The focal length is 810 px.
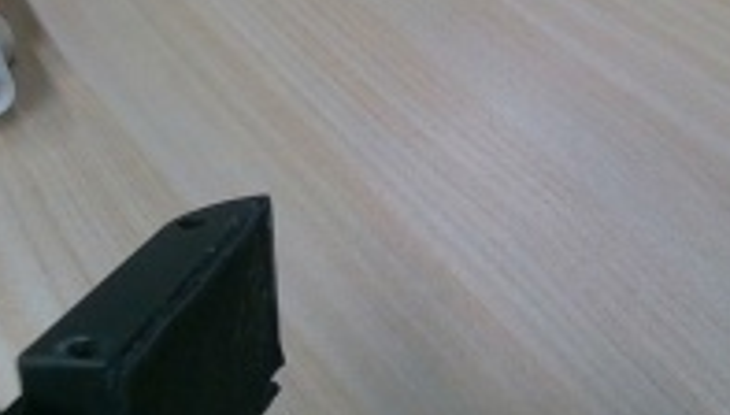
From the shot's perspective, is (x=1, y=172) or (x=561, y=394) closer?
(x=561, y=394)

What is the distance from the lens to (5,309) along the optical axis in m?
0.161

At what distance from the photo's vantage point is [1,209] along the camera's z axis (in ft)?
0.566

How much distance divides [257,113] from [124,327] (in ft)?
0.348

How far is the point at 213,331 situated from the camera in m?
0.083

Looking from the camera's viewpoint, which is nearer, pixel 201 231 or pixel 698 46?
pixel 201 231

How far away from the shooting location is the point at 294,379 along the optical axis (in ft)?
0.470

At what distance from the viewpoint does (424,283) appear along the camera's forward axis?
0.147 meters

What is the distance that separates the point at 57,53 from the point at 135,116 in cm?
2.9

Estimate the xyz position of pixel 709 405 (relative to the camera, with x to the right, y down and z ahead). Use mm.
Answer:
(57, 33, 127)

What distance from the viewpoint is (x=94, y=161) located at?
0.174m

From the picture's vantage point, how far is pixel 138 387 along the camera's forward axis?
6.9 cm

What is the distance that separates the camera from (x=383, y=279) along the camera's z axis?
149 mm

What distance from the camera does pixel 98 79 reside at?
186 millimetres

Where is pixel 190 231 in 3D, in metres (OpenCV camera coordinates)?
(-0.018, 0.002, 0.091)

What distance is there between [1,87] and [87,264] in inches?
1.69

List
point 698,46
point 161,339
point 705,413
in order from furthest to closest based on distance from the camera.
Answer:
1. point 698,46
2. point 705,413
3. point 161,339

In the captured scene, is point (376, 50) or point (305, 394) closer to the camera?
point (305, 394)

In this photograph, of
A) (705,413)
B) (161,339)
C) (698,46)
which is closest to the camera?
(161,339)

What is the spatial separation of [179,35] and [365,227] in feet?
0.222

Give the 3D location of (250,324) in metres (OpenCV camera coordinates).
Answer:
(-0.012, 0.013, 0.092)

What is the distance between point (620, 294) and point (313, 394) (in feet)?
0.184

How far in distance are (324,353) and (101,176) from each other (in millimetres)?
62
